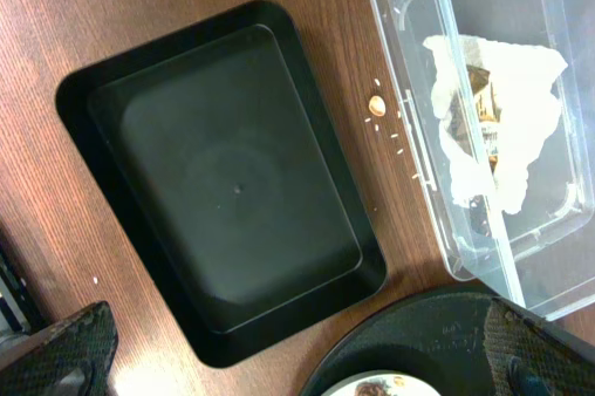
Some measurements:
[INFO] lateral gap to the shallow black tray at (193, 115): left by 0.095 meters
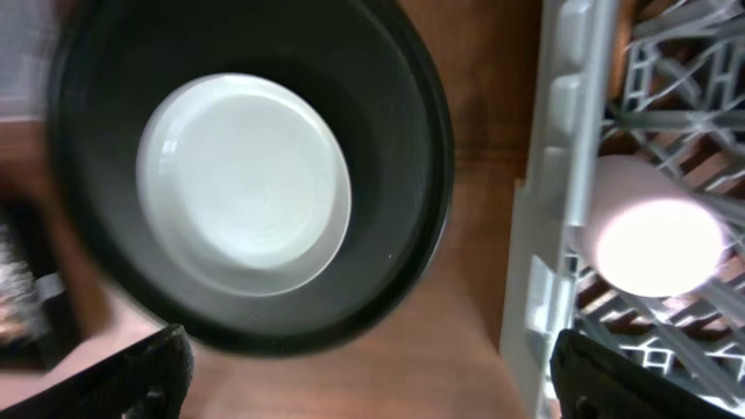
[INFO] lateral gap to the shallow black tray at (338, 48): left by 0.026 meters
